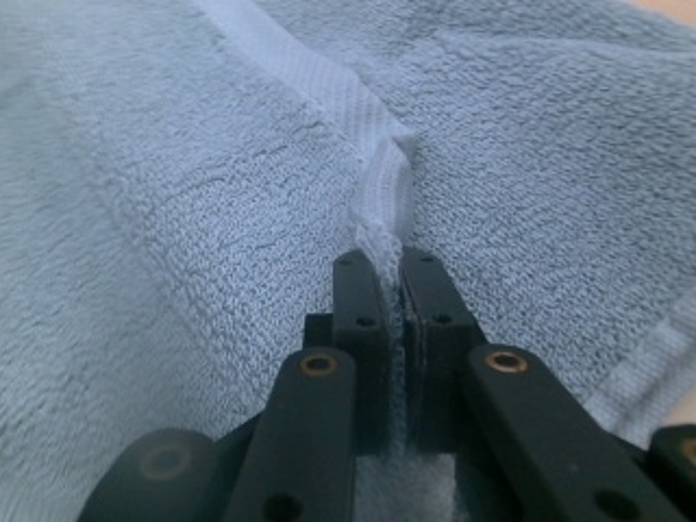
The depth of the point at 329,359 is 7.1 cm.
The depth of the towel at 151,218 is 14.5 cm.
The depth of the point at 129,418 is 10.8 cm.
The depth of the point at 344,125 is 14.6 cm.
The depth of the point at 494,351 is 7.3 cm.
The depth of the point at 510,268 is 11.2 cm.
